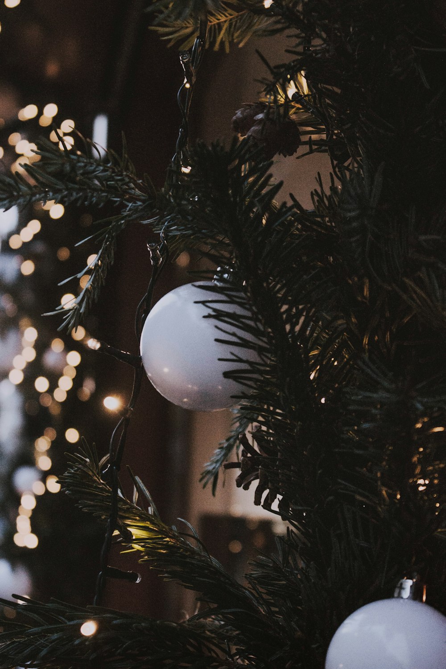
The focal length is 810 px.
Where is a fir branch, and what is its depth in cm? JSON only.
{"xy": [172, 554], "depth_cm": 50.7}
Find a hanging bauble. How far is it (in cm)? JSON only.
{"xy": [192, 349], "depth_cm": 47.7}
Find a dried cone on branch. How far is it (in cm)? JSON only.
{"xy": [266, 130], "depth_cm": 50.8}
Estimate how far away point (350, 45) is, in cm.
46.7
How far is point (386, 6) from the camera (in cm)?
44.4
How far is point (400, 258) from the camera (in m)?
0.43
